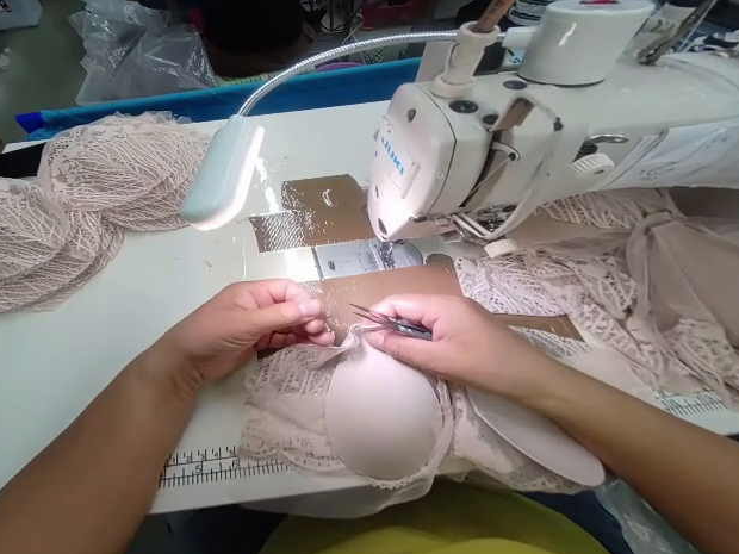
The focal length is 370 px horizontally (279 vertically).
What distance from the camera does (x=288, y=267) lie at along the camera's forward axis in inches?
14.12

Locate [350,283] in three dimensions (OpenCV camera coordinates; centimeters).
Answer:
(-2.0, 0.7, 36.1)

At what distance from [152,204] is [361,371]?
0.286 m

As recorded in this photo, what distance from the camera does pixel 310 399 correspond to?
302mm

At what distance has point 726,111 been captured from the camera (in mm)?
200

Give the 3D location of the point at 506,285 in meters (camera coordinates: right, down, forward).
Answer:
(0.117, 0.006, 0.376)

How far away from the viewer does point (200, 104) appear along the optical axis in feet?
1.646

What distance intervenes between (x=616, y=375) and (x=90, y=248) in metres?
0.457

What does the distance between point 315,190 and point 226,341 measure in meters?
0.254

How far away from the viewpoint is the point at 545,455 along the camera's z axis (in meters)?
0.289

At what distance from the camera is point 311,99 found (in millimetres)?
575

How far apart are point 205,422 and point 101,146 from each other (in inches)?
13.61

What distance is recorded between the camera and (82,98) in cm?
108.7

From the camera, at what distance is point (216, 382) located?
29.8cm

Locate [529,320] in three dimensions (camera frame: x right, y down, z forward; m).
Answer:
(0.125, 0.043, 0.356)

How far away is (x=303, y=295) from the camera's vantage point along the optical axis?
0.925ft

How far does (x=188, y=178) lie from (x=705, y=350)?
1.552 feet
